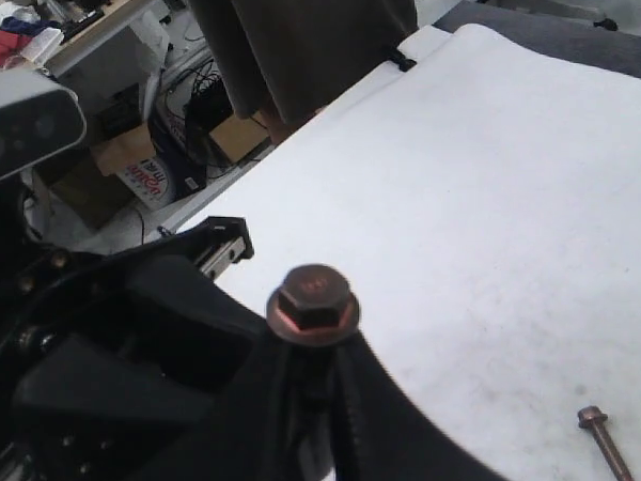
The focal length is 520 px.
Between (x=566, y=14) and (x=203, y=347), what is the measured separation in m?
1.963

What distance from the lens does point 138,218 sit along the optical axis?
82.87 inches

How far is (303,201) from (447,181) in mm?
180

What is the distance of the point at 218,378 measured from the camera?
16.9cm

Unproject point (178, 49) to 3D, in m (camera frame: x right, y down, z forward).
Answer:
(-0.802, -1.081, 2.944)

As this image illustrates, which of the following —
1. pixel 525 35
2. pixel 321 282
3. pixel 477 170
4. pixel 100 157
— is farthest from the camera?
pixel 100 157

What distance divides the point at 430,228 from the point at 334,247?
10.8 cm

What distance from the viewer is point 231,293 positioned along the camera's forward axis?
0.614m

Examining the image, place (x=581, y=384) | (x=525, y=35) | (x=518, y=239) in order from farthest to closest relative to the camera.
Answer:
(x=525, y=35)
(x=518, y=239)
(x=581, y=384)

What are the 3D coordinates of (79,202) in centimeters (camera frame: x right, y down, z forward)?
(-94.8, -15.0, 206.2)

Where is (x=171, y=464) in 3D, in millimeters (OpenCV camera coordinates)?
(-19, 28, 68)

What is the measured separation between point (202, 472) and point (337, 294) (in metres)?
0.056

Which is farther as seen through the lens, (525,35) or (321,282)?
(525,35)

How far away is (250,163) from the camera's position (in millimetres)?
2048

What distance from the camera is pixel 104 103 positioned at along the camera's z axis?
252.1 centimetres

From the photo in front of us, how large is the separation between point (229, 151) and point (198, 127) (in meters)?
0.144

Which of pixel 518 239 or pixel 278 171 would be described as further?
pixel 278 171

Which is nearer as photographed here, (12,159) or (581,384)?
(12,159)

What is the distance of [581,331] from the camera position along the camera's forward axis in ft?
1.390

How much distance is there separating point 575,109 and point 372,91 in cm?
27.3

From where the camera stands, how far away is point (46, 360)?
0.479 ft

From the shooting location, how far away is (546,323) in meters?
0.439

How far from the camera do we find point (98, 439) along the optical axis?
13.9 cm
